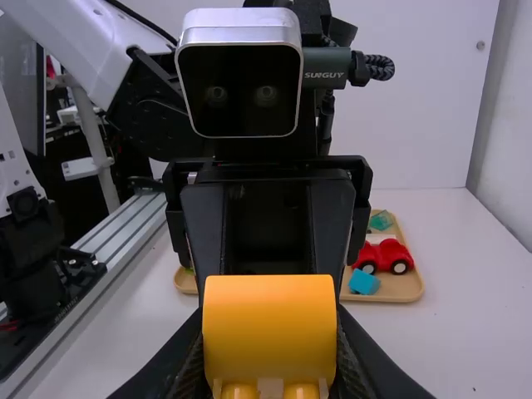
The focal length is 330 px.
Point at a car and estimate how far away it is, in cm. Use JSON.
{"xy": [391, 257], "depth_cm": 49.8}
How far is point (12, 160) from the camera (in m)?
0.335
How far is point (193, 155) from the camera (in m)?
0.228
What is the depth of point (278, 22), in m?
0.100
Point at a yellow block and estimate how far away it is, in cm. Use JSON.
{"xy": [270, 324], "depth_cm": 7.7}
